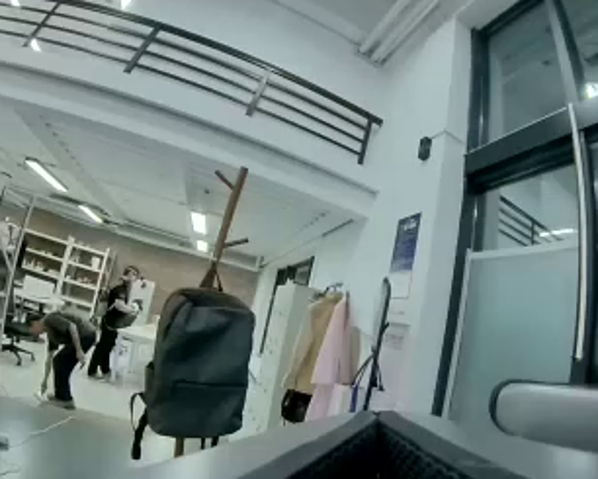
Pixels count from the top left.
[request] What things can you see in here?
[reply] Backpack, coat stand, hanging coats, shelves, two people, railing, glass door
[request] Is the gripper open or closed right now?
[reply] Can't tell; no gripper fingers are clearly visible
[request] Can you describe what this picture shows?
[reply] A tilted view of a bright indoor workspace with a dark backpack hanging on a wooden stand, coats along the wall, and two people near shelves in the background.
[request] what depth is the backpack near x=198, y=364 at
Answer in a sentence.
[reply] As far as I can tell, the backpack near x=198, y=364 is 2.7 feet from the camera.
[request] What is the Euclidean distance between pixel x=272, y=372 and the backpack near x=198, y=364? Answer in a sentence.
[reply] The distance of pixel x=272, y=372 from the backpack near x=198, y=364 is about 8.2 feet.
